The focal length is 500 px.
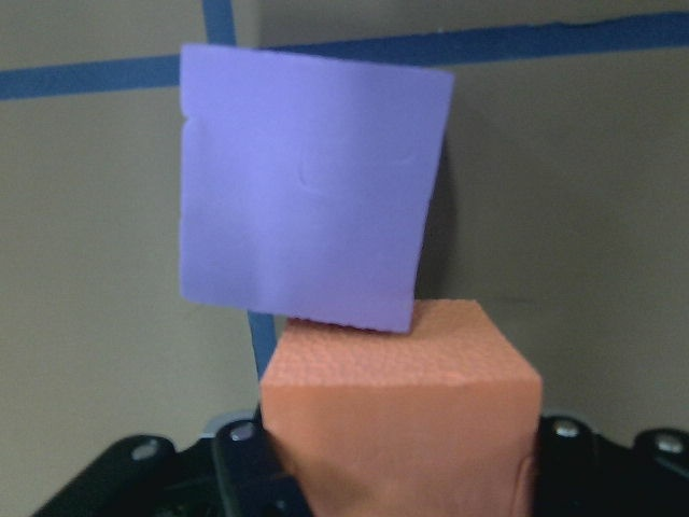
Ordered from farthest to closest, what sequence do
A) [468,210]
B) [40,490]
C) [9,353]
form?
1. [40,490]
2. [9,353]
3. [468,210]

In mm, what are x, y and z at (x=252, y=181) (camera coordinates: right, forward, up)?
(-23, 115, 17)

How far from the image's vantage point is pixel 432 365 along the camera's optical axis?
0.372ft

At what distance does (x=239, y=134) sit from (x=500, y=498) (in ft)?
0.287

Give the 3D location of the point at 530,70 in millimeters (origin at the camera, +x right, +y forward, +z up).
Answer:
(56, 160, 59)

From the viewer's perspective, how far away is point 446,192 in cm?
17.6

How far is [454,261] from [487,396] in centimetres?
8.3

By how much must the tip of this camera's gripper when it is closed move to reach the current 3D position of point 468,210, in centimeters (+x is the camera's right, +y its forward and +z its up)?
(2.9, 1.8, 5.5)

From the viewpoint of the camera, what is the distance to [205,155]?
114mm

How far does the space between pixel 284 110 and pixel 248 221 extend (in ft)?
0.088

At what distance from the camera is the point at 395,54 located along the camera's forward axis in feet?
0.537

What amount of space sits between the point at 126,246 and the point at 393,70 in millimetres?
140

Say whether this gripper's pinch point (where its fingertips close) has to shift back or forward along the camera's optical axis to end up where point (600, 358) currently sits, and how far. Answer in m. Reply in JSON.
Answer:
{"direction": "forward", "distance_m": 0.030}

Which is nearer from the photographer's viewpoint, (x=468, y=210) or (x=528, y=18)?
(x=528, y=18)

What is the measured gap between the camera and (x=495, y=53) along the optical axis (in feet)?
0.525

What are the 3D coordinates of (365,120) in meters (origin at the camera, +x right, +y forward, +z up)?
(0.003, 0.108, 0.029)

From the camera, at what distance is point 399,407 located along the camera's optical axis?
10.6 centimetres

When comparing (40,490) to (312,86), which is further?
(40,490)

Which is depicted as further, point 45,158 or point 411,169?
point 45,158

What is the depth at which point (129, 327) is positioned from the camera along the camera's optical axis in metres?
0.210

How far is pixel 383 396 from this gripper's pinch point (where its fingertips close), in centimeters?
5.4

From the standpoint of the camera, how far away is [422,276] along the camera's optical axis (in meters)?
0.187

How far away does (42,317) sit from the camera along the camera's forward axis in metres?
0.214

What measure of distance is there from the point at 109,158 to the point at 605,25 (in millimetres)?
175

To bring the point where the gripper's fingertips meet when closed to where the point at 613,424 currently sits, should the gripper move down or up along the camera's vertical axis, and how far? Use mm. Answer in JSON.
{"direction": "down", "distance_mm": 27}

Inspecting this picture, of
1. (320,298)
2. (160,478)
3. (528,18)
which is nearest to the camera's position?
(160,478)

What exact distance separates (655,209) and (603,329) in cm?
4.6
